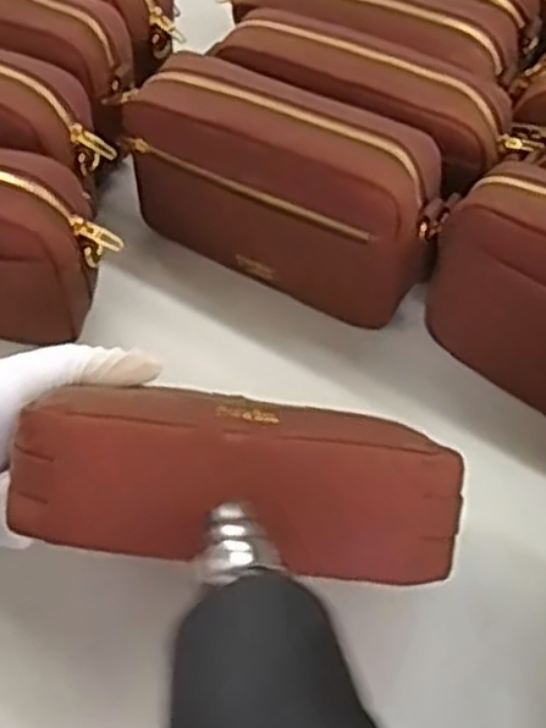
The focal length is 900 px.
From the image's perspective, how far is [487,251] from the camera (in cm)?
47.2

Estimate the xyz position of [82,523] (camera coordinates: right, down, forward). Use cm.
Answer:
(-7.8, 6.4, 37.2)

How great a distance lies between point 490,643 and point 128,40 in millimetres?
414

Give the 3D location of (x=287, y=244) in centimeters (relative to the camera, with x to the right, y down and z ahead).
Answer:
(0.9, -8.0, 58.7)

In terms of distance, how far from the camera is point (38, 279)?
1.574 feet

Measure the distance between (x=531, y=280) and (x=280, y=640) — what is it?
0.268m

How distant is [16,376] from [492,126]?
30.3 cm

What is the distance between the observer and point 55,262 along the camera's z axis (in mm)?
470

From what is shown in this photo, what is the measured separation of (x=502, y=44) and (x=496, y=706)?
388mm

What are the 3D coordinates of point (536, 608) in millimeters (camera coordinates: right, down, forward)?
(131, 120, 465)

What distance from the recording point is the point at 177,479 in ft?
1.228

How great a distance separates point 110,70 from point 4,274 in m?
0.172

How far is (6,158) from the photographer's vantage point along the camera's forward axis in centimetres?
47.0

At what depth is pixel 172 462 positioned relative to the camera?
37.3cm

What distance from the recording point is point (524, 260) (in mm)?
463

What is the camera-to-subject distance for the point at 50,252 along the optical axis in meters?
0.465

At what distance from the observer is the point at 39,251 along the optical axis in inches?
18.20

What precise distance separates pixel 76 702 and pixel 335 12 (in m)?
0.434
